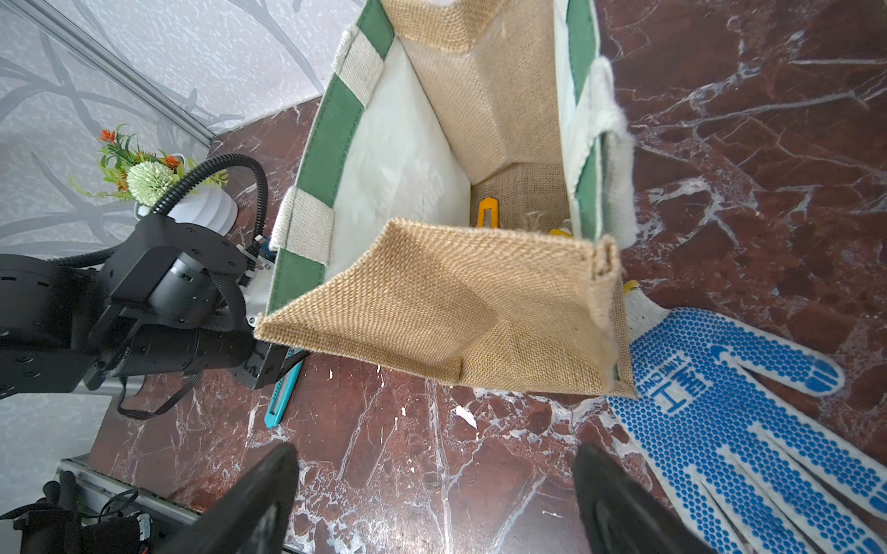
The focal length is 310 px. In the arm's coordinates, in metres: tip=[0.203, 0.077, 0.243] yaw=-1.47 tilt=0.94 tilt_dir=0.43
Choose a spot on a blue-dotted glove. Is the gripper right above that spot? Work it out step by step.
Blue-dotted glove: pixel (734, 451)
Where the gripper would land: (535, 434)
Gap right in the image ≈ 0.146 m
Gap up in the image ≈ -0.008 m
Image right, in the arm's axes = (cos(yaw), sin(yaw)) = (cos(-1.47), sin(-1.47)) = (0.101, -0.995)
Image up, in the arm's axes = (-sin(yaw), cos(yaw)) = (0.995, 0.101)
Move = gap right * image right + gap up * image up = 0.146 * (0.101, -0.995) + (-0.008) * (0.995, 0.101) = (0.007, -0.146) m
New position = tip + move = (0.203, 0.077) + (0.007, -0.146) = (0.210, -0.069) m
Distance to move = sqrt(0.007^2 + (-0.146)^2) = 0.146 m
Lined up (within 0.02 m)? 0.146 >= 0.02, so no
